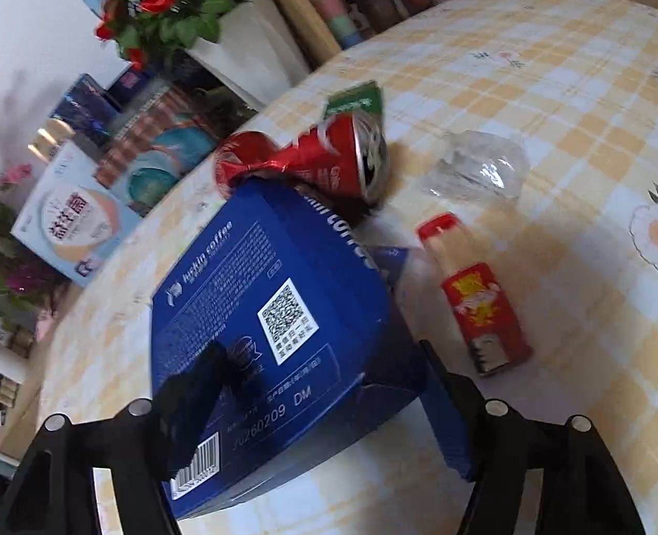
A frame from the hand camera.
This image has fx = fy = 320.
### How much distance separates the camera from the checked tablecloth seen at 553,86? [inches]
7 in

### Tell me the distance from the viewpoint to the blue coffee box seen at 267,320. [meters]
0.11 m

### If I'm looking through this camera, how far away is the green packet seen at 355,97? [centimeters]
28 cm

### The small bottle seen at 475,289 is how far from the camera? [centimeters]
12 cm

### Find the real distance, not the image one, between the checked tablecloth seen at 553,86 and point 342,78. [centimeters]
27 cm

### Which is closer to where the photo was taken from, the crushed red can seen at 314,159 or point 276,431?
Point 276,431

